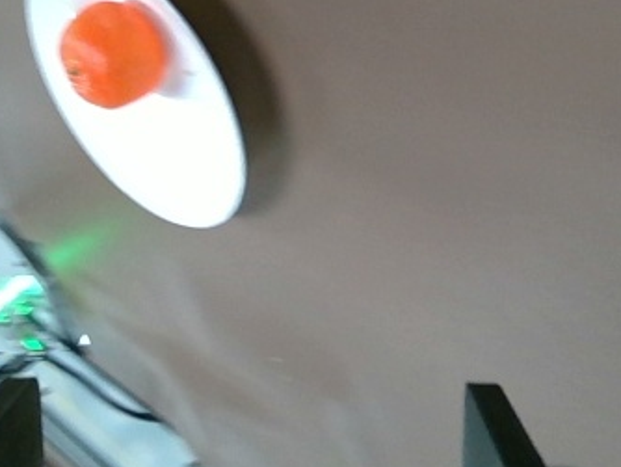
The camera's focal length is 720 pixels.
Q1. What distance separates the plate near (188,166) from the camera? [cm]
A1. From where the picture was taken, the plate near (188,166) is about 54.8 cm away.

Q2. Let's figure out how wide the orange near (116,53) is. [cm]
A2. The width across the orange near (116,53) works out to 7.2 cm.

